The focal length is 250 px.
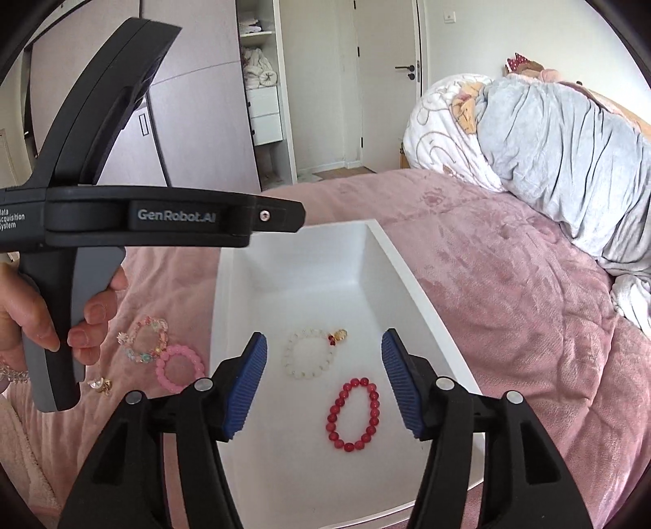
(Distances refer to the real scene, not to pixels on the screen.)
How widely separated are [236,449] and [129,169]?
5.443 feet

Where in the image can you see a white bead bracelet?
(311,354)

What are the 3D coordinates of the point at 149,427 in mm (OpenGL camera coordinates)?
(-56, -50, -53)

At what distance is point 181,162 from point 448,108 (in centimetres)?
145.9

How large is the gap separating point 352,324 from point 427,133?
0.632 metres

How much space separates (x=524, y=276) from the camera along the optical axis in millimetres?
346

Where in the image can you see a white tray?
(411,281)

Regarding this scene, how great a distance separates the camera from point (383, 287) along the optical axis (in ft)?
0.887

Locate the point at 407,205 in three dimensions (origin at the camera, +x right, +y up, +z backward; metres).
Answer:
(0.173, 0.136, -0.496)

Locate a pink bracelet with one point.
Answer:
(179, 368)

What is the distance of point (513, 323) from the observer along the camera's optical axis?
283 mm

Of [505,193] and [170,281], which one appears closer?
[170,281]

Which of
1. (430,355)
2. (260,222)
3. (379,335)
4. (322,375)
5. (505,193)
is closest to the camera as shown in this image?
(260,222)

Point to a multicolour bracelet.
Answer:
(147, 340)

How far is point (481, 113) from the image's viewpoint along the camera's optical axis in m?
0.477

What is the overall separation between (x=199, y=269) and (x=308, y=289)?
180mm

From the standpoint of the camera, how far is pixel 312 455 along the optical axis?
0.620 feet

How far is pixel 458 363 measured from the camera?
0.158 meters

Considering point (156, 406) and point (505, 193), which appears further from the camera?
point (505, 193)

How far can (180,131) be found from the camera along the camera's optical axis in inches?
45.34

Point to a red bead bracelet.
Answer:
[353,415]

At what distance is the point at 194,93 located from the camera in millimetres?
1053
